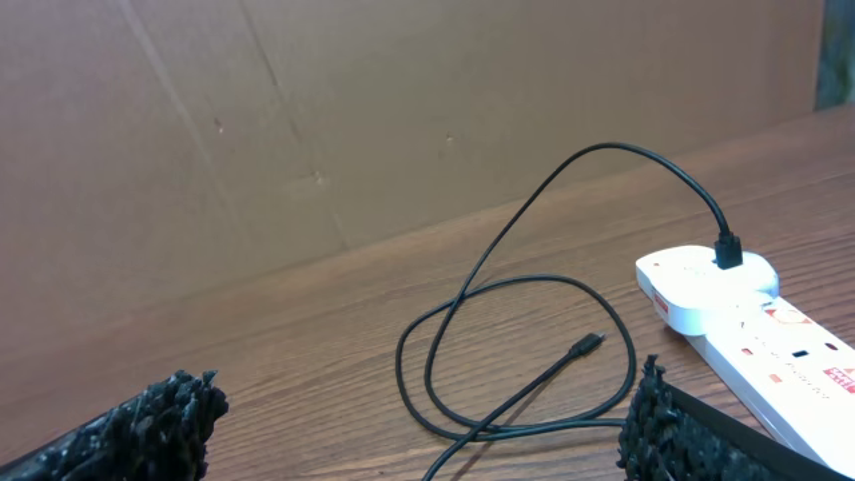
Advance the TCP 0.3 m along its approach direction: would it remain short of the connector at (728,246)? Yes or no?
no

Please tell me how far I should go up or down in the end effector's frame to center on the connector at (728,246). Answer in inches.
down by 1.9

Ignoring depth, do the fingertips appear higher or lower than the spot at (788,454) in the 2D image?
higher

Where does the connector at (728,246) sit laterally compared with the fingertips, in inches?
right by 7.7

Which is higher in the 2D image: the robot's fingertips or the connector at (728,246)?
the connector at (728,246)

